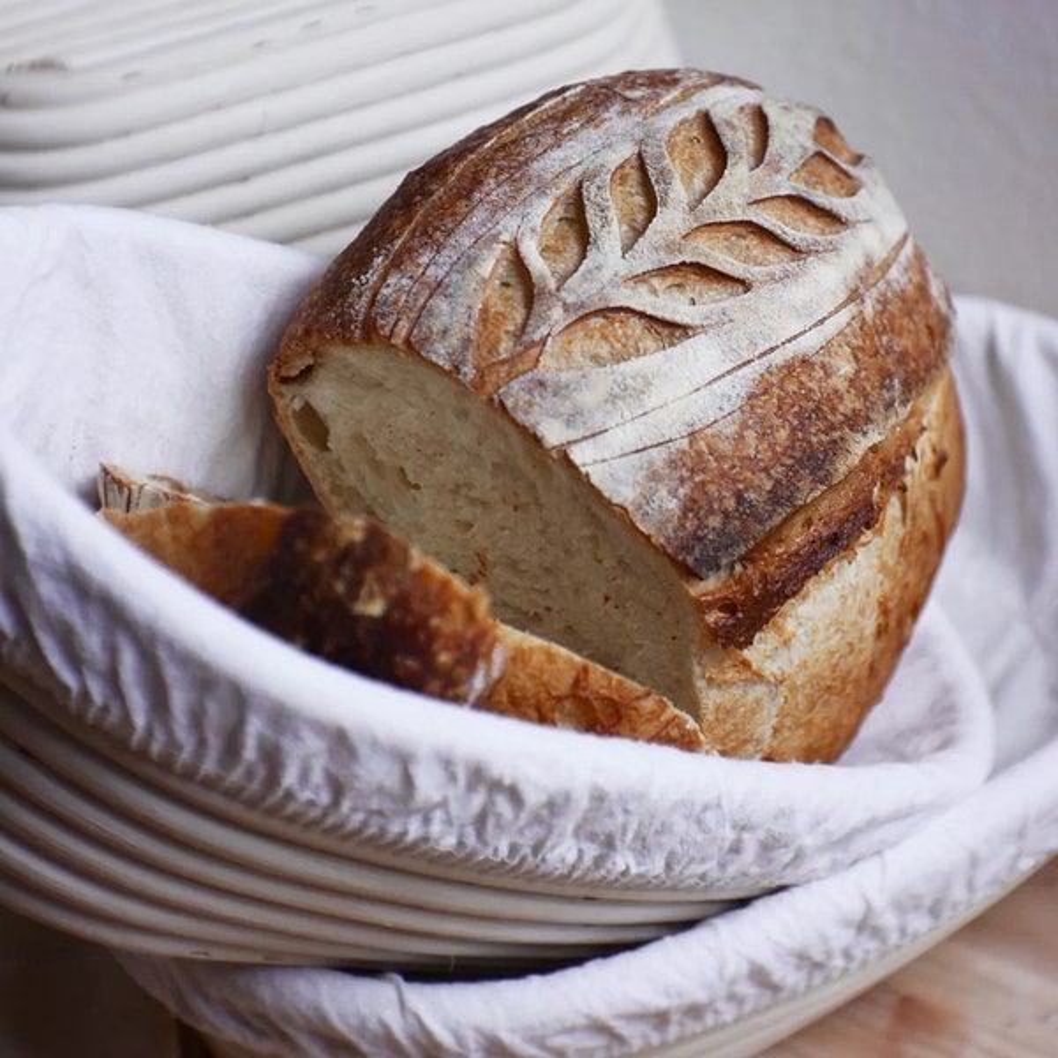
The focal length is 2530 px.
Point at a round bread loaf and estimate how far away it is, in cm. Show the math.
Location: (651, 397)
Edge pixels: (397, 191), (916, 614)
Span in the image = sqrt((916 - 397)**2 + (614 - 191)**2) = 670 px
Real span ~ 16.0 cm
Distance = focal length * real span / span in the image = 2530 * 16.0 / 670 = 60.4 cm
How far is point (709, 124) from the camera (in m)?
0.639
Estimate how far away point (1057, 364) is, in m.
0.761
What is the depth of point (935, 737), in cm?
64.7
